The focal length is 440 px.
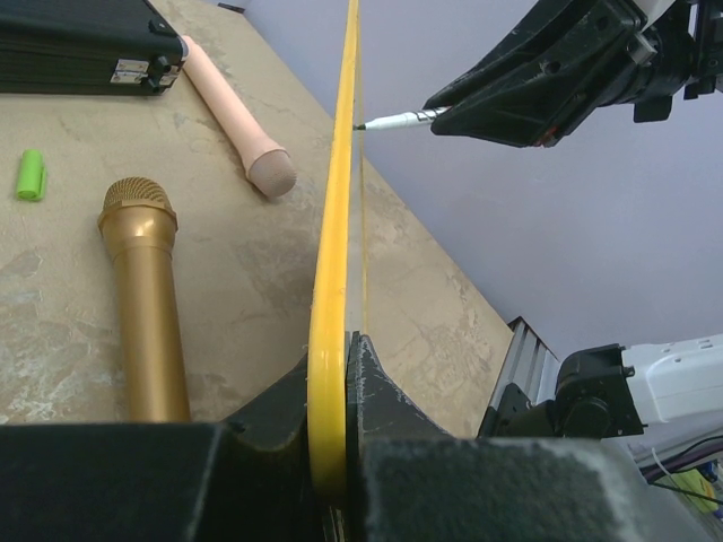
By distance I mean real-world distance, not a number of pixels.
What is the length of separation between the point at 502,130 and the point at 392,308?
0.252 meters

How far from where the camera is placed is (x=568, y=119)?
0.302 m

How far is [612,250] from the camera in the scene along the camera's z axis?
0.653m

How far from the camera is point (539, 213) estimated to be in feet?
2.235

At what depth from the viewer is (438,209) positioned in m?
0.744

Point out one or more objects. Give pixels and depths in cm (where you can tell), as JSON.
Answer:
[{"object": "gold microphone", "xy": [147, 294], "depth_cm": 26.9}, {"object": "marker", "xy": [395, 120]}]

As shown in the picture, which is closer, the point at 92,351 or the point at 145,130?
the point at 92,351

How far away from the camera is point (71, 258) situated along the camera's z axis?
0.930 ft

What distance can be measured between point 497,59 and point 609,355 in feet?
0.971

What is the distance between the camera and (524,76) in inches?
10.78

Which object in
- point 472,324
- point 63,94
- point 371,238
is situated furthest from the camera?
point 472,324

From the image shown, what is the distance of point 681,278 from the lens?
626mm

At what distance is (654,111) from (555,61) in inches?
5.00

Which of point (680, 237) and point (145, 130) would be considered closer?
point (145, 130)

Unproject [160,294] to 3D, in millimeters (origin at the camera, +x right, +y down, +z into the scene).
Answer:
(-131, 12, 276)

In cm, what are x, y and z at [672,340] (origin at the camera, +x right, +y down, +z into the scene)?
(45.7, 9.9, 65.4)

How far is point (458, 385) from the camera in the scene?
501 millimetres

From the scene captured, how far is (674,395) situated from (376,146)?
1.846 ft
